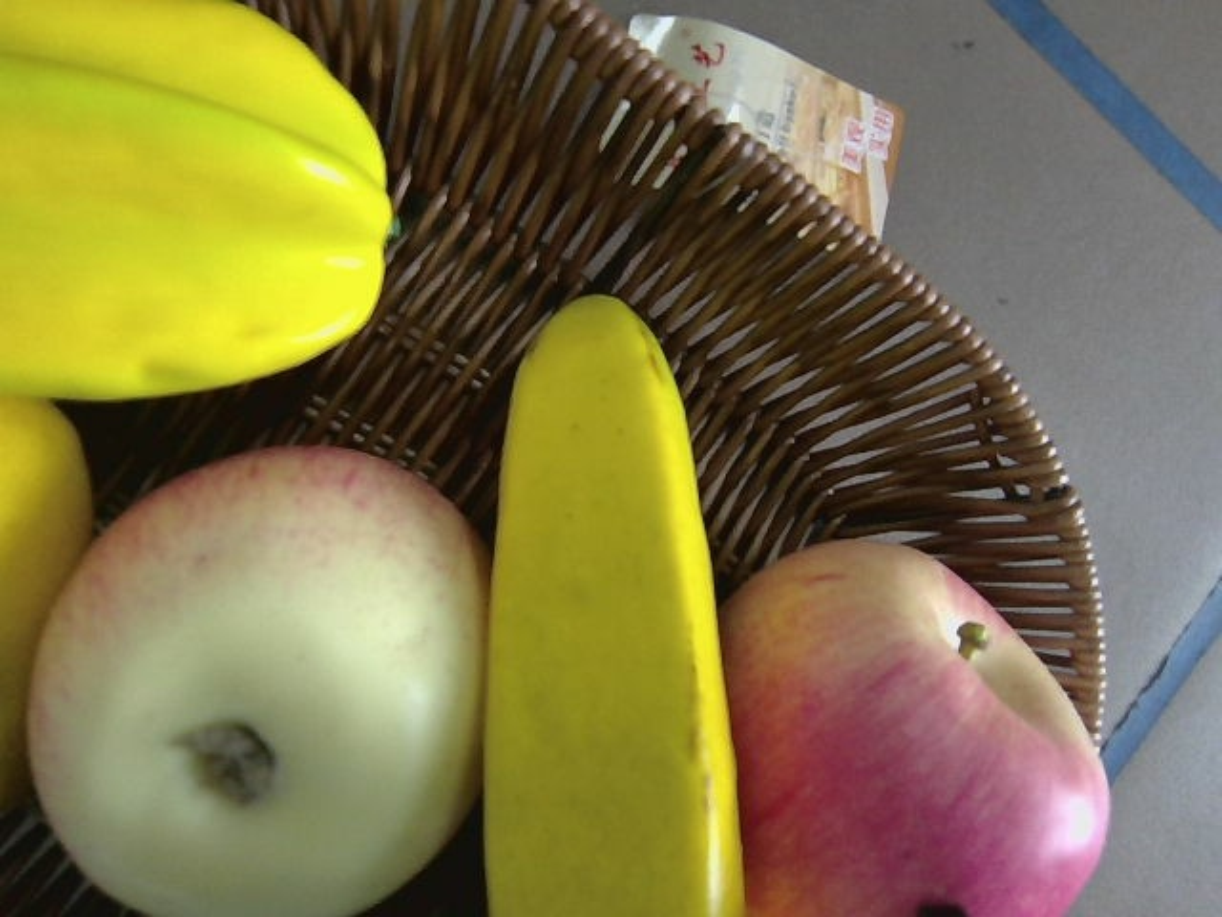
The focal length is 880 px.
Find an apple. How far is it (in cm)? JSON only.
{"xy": [923, 772], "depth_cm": 14.1}
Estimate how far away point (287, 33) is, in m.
0.153
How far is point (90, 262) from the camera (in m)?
0.128
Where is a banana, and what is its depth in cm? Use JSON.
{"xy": [608, 753], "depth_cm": 13.0}
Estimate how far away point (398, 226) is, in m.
0.189
